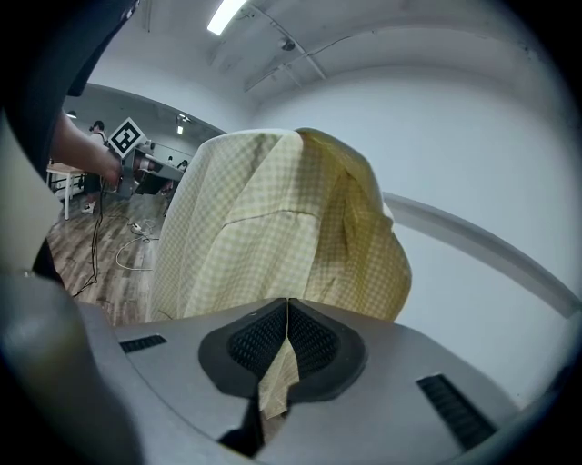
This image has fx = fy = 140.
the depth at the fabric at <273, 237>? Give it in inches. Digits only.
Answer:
4.1
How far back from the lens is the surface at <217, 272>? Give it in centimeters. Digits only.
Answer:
9.8
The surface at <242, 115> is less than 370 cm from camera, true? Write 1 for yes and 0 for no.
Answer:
1
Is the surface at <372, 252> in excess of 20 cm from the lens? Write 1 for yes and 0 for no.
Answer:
0
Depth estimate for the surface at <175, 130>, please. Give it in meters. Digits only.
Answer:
3.166
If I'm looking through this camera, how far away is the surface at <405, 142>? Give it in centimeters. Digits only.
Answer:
78.5
